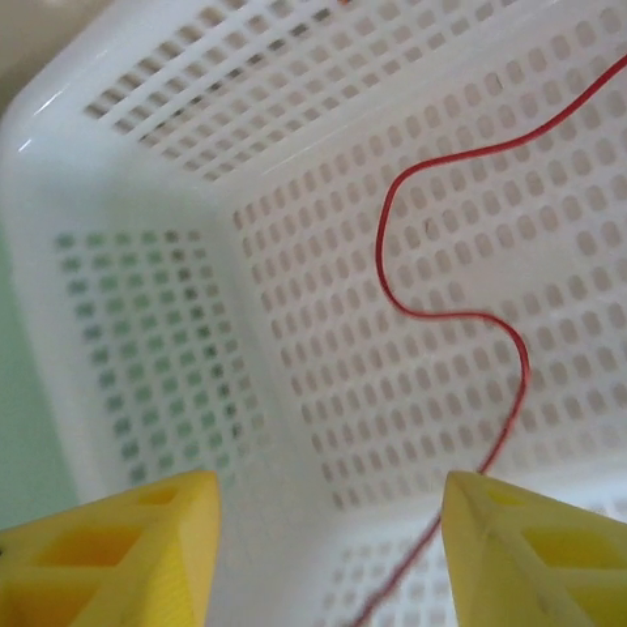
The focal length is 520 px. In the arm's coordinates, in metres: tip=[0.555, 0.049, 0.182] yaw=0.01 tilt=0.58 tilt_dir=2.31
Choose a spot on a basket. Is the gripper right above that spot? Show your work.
Basket: pixel (131, 327)
Spot straight below the gripper: (464, 374)
Error right in the picture: about -0.135 m
Error up in the picture: about 0.021 m
Picture right, in the arm's axes = (cos(yaw), sin(yaw)) = (cos(0.01), sin(0.01)) = (1.000, 0.010)
Picture up, in the arm's axes = (-sin(yaw), cos(yaw)) = (-0.010, 1.000)
Move = error right * picture right + error up * picture up = -0.135 * (1.000, 0.010) + 0.021 * (-0.010, 1.000) = (-0.135, 0.020) m
Goal = tip + move = (0.555, 0.049) + (-0.135, 0.020) = (0.420, 0.069) m
Distance to move = sqrt((-0.135)^2 + 0.020^2) = 0.136 m
Lined up (within 0.02 m)? 0.136 >= 0.02, so no
